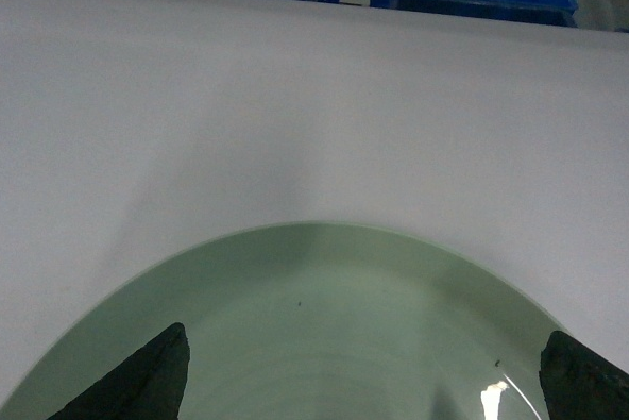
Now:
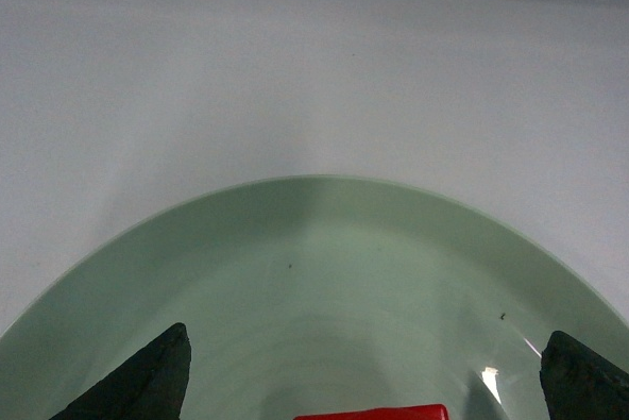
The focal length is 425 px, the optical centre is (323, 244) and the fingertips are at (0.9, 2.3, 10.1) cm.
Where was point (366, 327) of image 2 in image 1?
[365, 368]
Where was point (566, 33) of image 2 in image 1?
[578, 78]
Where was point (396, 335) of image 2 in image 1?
[394, 377]
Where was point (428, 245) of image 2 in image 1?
[426, 290]
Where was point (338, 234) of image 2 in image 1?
[339, 277]
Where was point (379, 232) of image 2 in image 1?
[379, 276]
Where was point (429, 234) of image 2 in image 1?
[427, 280]
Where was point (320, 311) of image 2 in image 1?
[321, 350]
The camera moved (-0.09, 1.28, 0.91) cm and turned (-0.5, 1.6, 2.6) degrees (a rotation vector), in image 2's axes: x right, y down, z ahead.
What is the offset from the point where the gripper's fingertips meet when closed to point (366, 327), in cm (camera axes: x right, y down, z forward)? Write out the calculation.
Match in image 1: (365, 368)
Lens distortion: small
Corrected for the turn = (365, 368) rotated by (0.5, -1.6, -2.6) degrees = (358, 362)
Parallax in y = 362 − 327 = 35 px
Pixels from centre = 362 − 244 = 118 px
Depth = (focal length × move down − pixels from centre × move ahead) ÷ parallax = (425 × 1.28 − 118 × 0.91) ÷ 35 = (544 − 107.38) ÷ 35 = 436.62 ÷ 35 = 12.5 cm
Right of the camera = (x − centre x) × depth ÷ focal length = (366 − 323) × 12.5 ÷ 425 = 1.3 cm
Down from the camera = (y − centre y) × depth ÷ focal length = (327 − 244) × 12.5 ÷ 425 = 2.4 cm
Offset = (right, down, depth) − fingertips = (1.3, 2.4, 12.5) − (0.9, 2.3, 10.1) = (0.4, 0.1, 2.4) cm
Would the fingertips close on that exact spot? no
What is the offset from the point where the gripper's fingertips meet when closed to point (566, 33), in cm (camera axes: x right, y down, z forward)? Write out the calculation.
Match in image 1: (578, 78)
Lens distortion: small
Corrected for the turn = (578, 78) rotated by (0.5, -1.6, -2.6) degrees = (555, 65)
Parallax in y = 65 − 33 = 32 px
Pixels from centre = 65 − 244 = -179 px
Depth = (focal length × move down − pixels from centre × move ahead) ÷ parallax = (425 × 1.28 − (-179) × 0.91) ÷ 32 = (544 − (-162.89)) ÷ 32 = 706.89 ÷ 32 = 22.1 cm
Right of the camera ≈ 12.9 cm
Down from the camera ≈ -11.2 cm
Offset = (right, down, depth) − fingertips = (12.9, -11.2, 22.1) − (0.9, 2.3, 10.1) = (12.0, -13.5, 12.0) cm
Would the fingertips close on that exact spot? no
